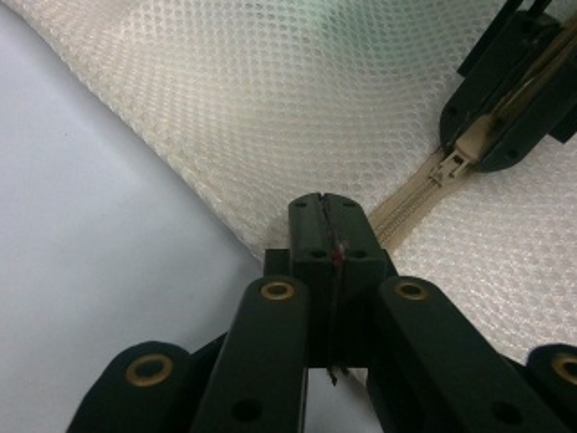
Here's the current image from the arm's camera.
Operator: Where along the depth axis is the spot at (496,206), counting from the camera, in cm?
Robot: around 12 cm
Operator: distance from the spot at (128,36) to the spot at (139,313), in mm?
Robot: around 109 mm
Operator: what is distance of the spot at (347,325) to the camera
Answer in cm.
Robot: around 8 cm
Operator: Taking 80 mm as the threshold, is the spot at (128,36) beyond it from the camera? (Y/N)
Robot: Y
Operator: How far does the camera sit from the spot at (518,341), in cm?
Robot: around 9 cm
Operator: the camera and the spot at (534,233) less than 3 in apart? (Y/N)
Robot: N
